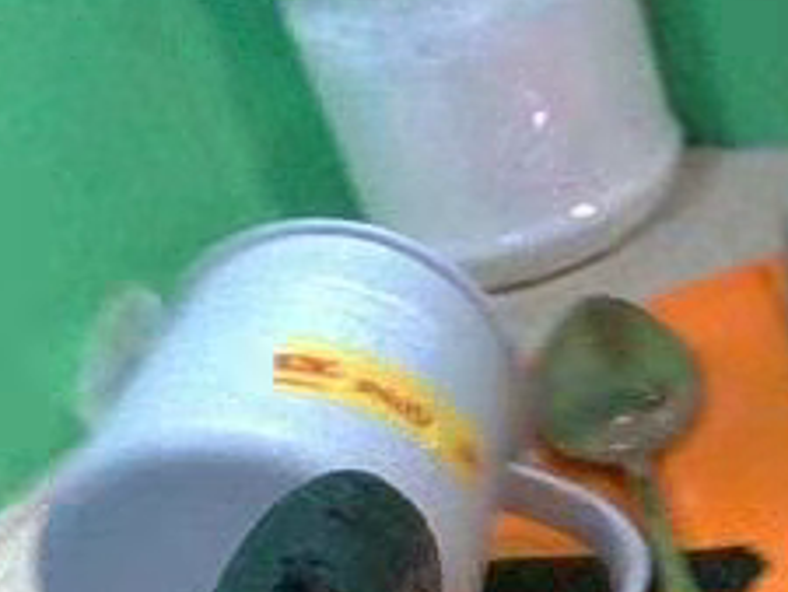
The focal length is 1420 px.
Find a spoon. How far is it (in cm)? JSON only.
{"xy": [614, 380], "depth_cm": 34.6}
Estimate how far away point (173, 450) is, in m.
0.230
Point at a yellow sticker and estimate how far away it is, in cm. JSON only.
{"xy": [355, 380], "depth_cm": 24.9}
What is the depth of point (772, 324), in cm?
36.9
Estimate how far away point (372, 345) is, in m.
0.260
